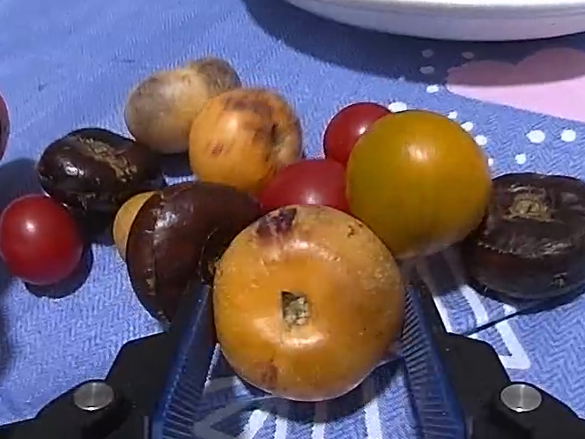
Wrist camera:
Question: If the gripper were lined up over the orange-brown round fruit at pixel (308,289) but meant to reach the dark brown fruit at pixel (538,241), which way should it shift in the image, left or right?
Answer: Right.

Question: In the camera's view, which way would the orange-brown round fruit at pixel (308,289) need to slide to line up with the dark brown fruit at pixel (538,241): left or right?
Answer: Right.

